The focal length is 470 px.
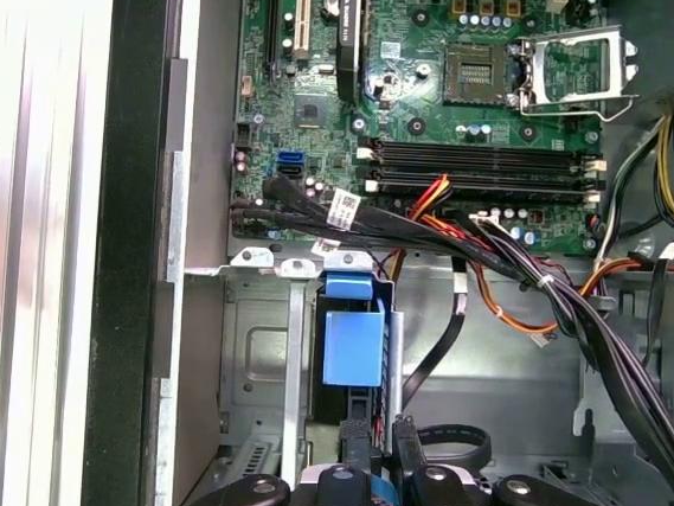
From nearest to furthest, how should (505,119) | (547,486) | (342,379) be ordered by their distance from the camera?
(547,486)
(342,379)
(505,119)

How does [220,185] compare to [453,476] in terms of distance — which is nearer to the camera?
[453,476]

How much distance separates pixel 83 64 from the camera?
0.334 meters

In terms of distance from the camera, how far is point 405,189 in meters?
0.290

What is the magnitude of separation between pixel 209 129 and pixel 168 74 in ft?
0.311

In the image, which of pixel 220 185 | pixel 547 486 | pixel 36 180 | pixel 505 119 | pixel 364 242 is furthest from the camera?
pixel 36 180

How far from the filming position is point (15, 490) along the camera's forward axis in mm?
323

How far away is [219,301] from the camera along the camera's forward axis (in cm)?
30.6

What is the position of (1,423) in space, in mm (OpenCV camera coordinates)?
(-230, 117, 325)

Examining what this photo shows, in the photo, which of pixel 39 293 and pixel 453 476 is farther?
pixel 39 293

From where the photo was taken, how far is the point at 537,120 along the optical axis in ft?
1.016

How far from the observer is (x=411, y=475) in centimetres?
11.5

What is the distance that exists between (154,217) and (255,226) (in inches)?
5.82

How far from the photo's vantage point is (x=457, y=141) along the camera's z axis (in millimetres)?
310

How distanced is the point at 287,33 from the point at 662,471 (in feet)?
1.032

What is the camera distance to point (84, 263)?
0.328m

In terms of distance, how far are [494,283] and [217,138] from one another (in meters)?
0.204

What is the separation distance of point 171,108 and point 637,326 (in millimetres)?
252

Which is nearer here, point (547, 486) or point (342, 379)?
point (547, 486)

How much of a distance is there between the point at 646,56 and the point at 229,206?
271 mm

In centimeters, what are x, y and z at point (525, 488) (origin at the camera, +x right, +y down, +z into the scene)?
(4.3, 5.4, 10.6)

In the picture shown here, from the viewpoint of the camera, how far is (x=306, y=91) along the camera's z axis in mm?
312

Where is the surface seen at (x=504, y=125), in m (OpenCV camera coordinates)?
(0.112, -0.086, 0.310)
